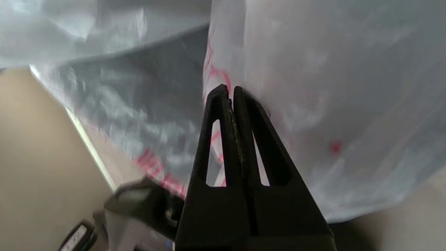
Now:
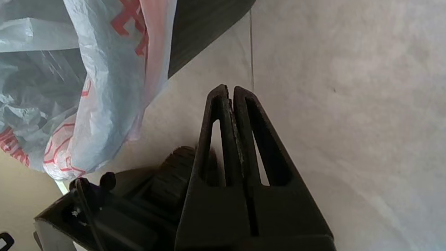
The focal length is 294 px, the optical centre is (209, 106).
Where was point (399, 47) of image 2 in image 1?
out of view
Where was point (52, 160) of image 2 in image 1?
hidden
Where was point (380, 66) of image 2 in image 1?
out of view
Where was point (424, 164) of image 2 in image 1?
out of view
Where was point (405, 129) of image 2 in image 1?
out of view
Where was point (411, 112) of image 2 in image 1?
out of view
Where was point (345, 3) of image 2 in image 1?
out of view
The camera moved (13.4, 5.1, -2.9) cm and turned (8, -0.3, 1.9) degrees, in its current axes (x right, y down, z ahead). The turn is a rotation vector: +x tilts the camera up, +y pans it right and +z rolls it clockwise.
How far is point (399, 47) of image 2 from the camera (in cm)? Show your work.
In image 1: out of view, so can't triangulate
Estimated depth: about 30.4 cm
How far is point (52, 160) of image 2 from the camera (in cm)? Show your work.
In image 1: hidden, so can't triangulate
Estimated depth: about 21.0 cm
